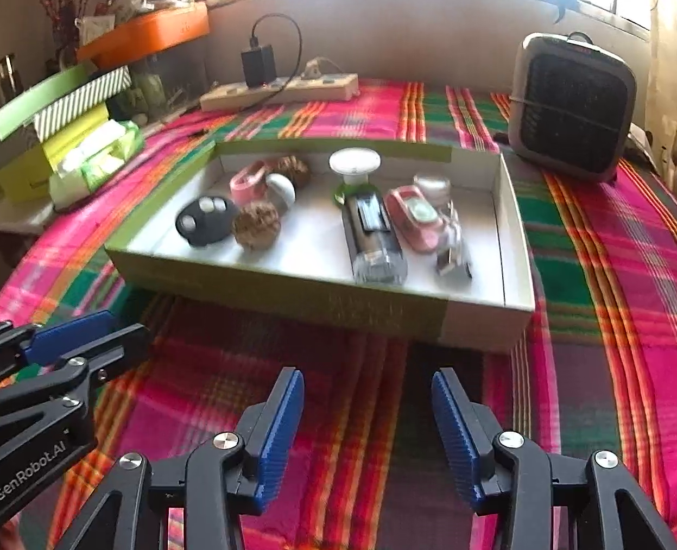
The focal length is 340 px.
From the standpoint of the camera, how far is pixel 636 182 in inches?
10.18

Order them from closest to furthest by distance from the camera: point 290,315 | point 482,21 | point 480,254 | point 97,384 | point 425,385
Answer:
1. point 97,384
2. point 425,385
3. point 290,315
4. point 480,254
5. point 482,21

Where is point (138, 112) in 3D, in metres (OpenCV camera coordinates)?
(-0.393, -0.317, 0.509)

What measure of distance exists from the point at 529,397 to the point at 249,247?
17.6cm

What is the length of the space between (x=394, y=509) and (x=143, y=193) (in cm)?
34.6

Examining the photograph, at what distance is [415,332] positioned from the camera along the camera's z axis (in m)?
0.146

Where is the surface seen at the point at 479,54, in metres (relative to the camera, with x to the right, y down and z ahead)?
(0.233, -0.387, 0.448)

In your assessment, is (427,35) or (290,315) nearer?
(290,315)

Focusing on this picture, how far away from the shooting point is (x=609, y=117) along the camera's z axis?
190 millimetres

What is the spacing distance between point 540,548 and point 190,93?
76.8 cm

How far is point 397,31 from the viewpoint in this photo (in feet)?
1.529

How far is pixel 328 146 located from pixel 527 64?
19.2 centimetres

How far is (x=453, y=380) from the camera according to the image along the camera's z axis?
0.100 m

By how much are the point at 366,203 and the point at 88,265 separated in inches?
9.34

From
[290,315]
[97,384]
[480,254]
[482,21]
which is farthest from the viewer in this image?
[482,21]

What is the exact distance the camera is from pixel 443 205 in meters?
0.214

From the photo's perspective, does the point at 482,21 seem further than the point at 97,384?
Yes

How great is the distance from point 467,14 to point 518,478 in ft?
2.057

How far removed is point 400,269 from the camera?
166 mm

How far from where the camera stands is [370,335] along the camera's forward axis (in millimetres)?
160

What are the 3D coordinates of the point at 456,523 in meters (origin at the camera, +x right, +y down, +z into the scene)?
(0.043, 0.093, 0.094)

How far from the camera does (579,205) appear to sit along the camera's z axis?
0.224m
